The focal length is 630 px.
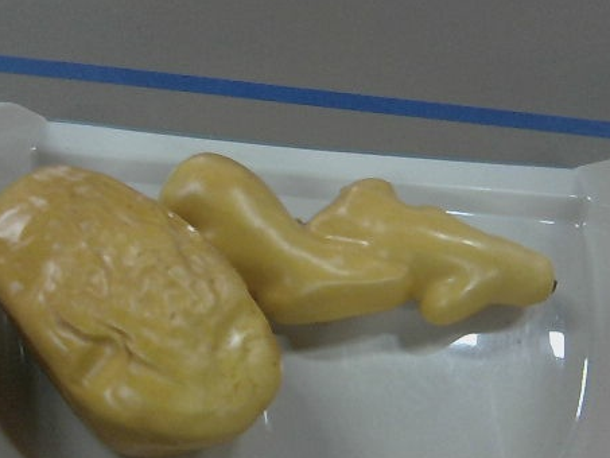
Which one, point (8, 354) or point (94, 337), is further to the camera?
point (8, 354)

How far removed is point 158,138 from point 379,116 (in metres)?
0.093

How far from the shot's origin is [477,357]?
0.211 metres

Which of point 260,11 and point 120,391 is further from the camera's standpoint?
point 260,11

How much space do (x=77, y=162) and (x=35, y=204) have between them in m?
0.082

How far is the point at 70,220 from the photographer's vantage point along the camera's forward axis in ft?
0.517

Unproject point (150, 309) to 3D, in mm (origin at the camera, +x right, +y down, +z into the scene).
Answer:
(-37, 19, 148)

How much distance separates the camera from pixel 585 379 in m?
0.210

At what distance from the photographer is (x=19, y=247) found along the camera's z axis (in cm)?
15.4

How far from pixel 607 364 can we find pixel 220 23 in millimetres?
214

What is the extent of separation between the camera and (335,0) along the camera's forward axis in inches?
12.15

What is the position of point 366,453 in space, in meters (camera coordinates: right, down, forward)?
(0.019, 0.069, 0.190)

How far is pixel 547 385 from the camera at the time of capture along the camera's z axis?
0.683ft

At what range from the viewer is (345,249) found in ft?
0.617

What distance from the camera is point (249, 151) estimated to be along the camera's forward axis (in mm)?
250

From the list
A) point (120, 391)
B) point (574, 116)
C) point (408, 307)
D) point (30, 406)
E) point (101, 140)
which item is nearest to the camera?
point (120, 391)

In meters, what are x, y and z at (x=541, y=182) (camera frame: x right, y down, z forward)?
(0.095, -0.019, 0.254)

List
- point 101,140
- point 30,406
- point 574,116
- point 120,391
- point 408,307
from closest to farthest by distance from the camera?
point 120,391 → point 30,406 → point 408,307 → point 101,140 → point 574,116

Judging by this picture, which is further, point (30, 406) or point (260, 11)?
point (260, 11)

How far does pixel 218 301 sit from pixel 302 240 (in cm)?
4.1

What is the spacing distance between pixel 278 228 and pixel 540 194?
123 millimetres

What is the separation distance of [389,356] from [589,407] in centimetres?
6.7

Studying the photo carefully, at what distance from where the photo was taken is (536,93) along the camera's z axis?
0.287 m
